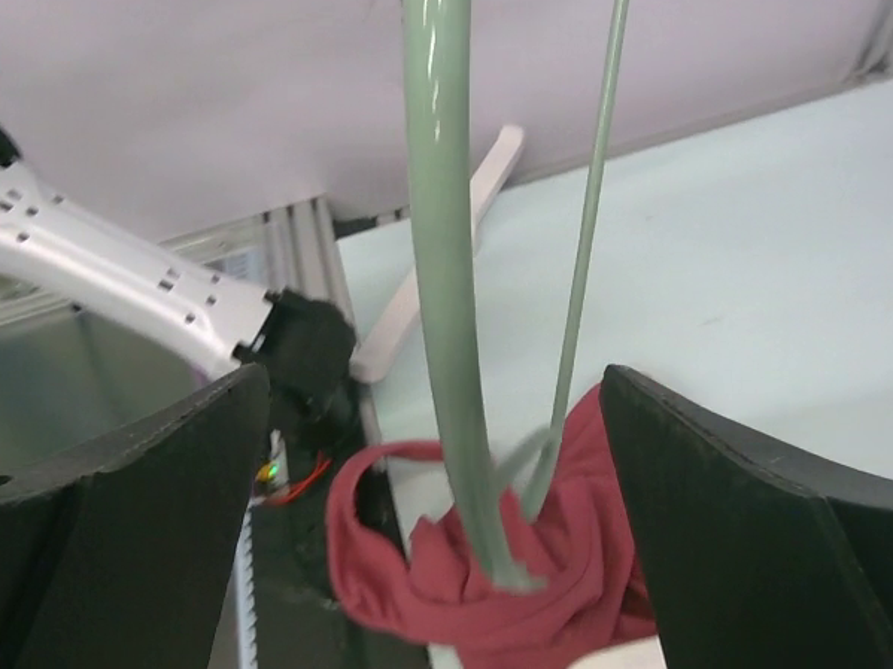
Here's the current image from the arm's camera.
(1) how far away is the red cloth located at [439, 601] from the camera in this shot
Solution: 14.2 inches
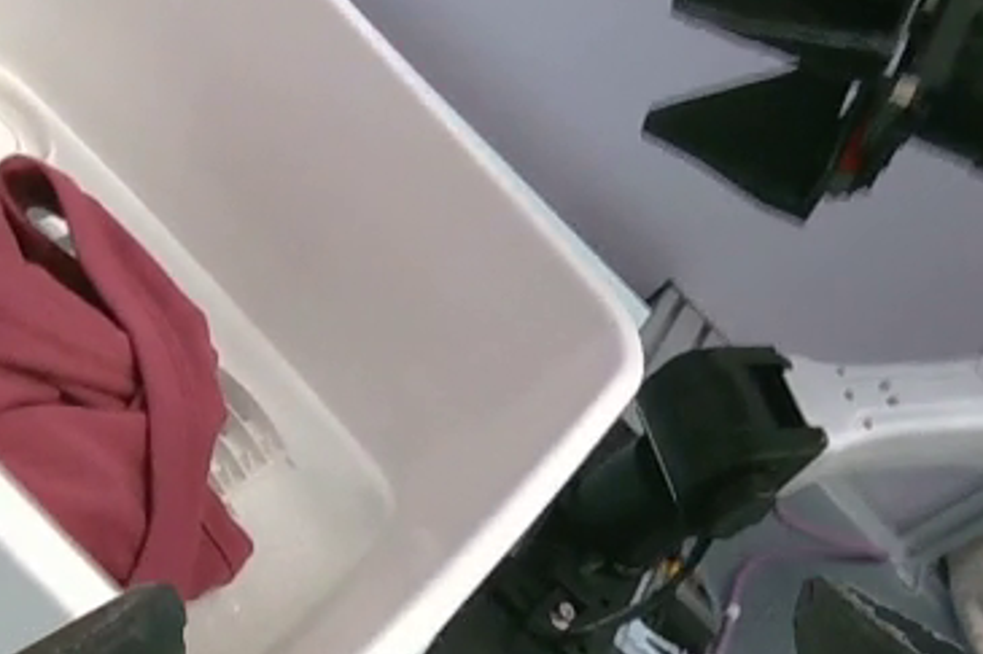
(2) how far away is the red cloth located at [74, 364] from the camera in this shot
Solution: 14.1 inches
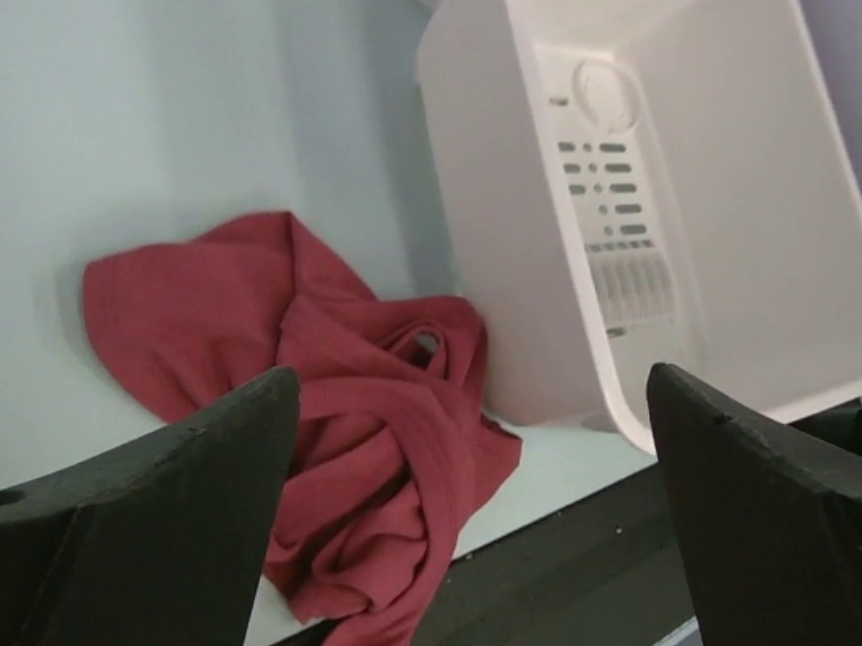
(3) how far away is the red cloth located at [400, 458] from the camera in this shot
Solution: 14.3 inches
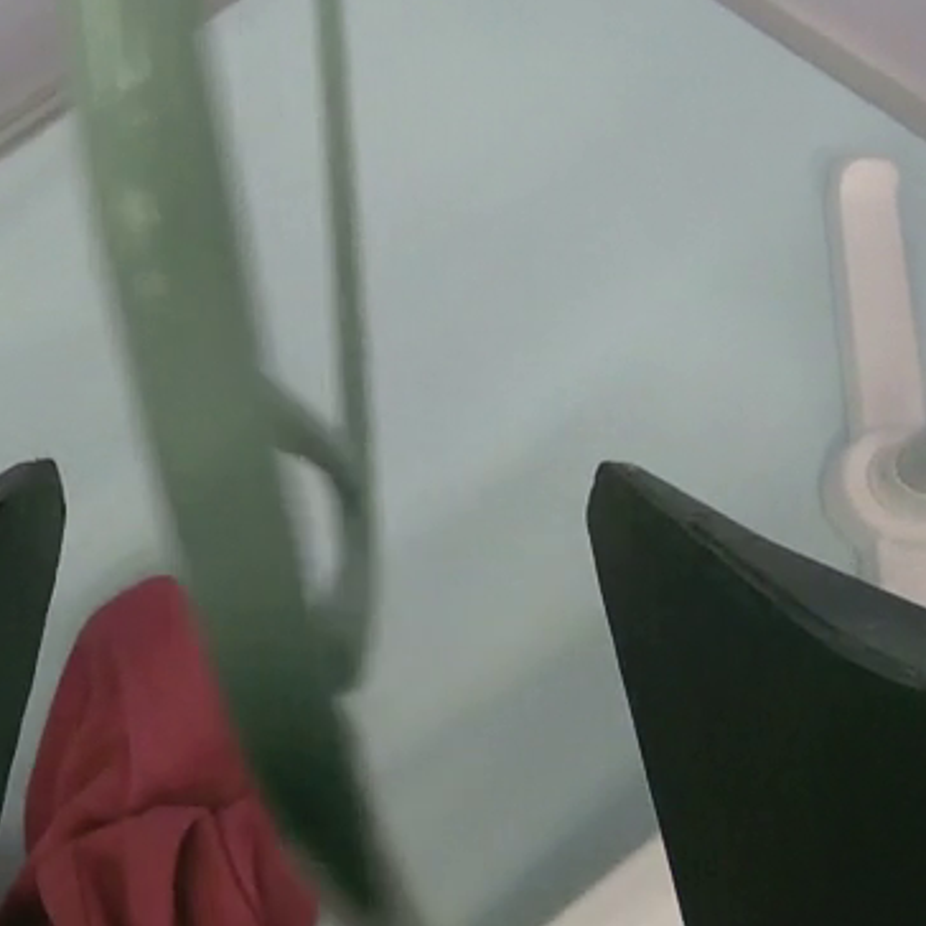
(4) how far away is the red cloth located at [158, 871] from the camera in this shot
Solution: 14.8 inches
